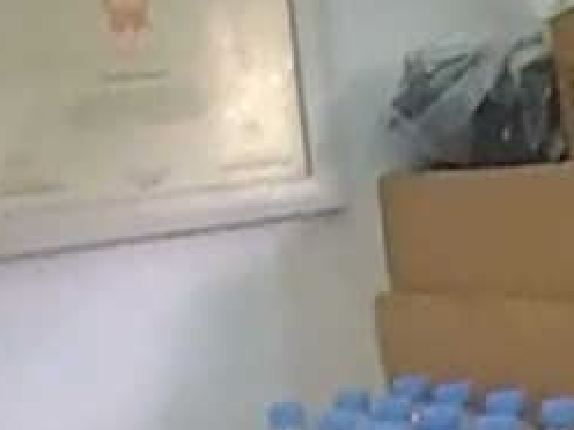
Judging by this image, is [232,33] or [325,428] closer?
[325,428]

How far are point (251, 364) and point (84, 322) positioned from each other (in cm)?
15.4

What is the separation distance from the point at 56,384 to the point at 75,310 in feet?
0.18

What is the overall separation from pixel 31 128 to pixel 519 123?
37.4 cm

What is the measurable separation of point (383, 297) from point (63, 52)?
341 mm

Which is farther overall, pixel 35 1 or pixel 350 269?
pixel 350 269

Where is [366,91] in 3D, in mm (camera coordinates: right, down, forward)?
(65, -102, 1173)

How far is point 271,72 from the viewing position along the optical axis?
113.6cm

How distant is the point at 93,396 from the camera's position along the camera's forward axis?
1.05 metres

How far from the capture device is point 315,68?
115.6 cm

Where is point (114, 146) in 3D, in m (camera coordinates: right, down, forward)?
(-0.128, -0.051, 1.047)

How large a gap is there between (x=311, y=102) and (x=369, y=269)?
5.77 inches

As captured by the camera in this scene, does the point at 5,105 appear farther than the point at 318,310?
No

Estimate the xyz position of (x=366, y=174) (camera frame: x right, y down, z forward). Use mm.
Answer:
(66, -33, 1171)

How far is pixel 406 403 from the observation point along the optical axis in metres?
1.04

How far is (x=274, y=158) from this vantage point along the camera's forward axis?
3.722ft

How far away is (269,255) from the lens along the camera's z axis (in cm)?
113.9

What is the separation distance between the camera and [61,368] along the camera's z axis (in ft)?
3.39

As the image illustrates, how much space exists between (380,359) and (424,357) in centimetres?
5.3

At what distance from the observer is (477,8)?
119.6cm

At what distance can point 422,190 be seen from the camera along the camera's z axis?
1.11m
